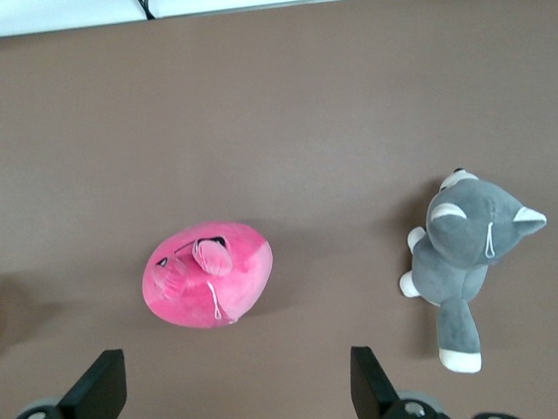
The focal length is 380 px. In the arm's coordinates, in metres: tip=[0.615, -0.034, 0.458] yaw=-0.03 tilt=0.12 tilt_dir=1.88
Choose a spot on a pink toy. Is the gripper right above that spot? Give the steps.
Pink toy: pixel (207, 273)
Going straight down, the gripper lands at: (264, 257)
Gap right in the picture ≈ -0.069 m
Gap up in the picture ≈ -0.013 m
Picture right, in the arm's axes = (cos(yaw), sin(yaw)) = (cos(-0.03), sin(-0.03)) = (1.000, -0.030)
Picture up, in the arm's axes = (-sin(yaw), cos(yaw)) = (0.030, 1.000)
Move = gap right × picture right + gap up × picture up = -0.069 × (1.000, -0.030) + (-0.013) × (0.030, 1.000) = (-0.069, -0.011) m
Goal = tip + move = (0.615, -0.034) + (-0.069, -0.011) = (0.546, -0.045) m
Length of the move = √((-0.069)² + (-0.011)²) = 0.070 m
Lined up (within 0.02 m)? 0.070 ≥ 0.02, so no
